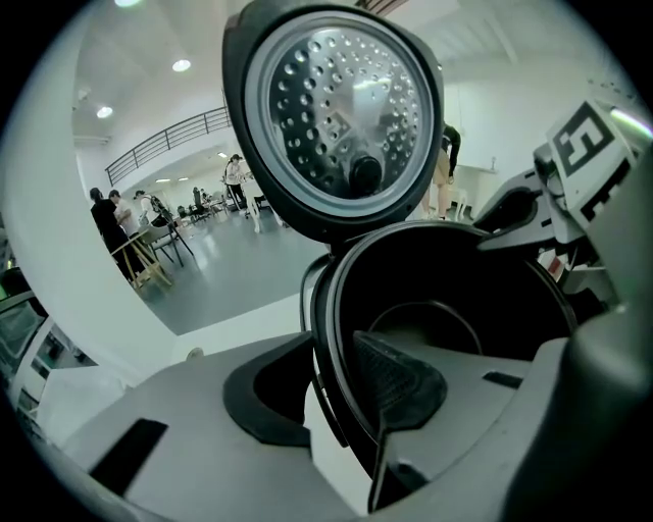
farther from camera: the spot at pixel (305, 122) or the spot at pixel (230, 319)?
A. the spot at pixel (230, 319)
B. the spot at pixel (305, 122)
A.

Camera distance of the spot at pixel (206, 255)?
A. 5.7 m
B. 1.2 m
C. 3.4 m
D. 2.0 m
D.

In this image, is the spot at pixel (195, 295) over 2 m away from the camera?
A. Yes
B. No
B.

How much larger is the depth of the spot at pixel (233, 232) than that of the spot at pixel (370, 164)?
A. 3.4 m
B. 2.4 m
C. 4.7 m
B.

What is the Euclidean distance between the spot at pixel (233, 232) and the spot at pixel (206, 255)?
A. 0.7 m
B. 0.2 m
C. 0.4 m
A.

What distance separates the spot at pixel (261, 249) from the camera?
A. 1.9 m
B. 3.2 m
A.

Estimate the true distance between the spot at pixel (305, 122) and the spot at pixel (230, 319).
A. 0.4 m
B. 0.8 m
A.

